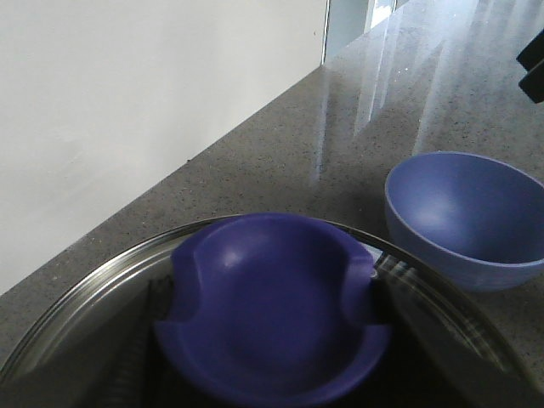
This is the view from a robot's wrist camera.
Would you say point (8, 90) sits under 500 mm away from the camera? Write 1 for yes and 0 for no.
1

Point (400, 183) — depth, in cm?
41.1 cm

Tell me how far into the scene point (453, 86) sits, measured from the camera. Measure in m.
0.693 m

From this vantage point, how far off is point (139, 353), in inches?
3.9 in

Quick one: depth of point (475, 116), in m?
0.614 m

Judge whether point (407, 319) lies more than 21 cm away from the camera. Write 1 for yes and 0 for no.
0

